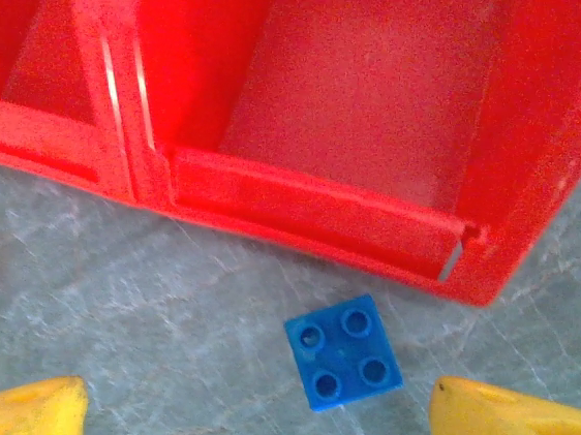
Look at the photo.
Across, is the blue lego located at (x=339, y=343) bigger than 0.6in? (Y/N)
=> Y
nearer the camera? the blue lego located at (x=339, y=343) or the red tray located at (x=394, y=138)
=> blue lego
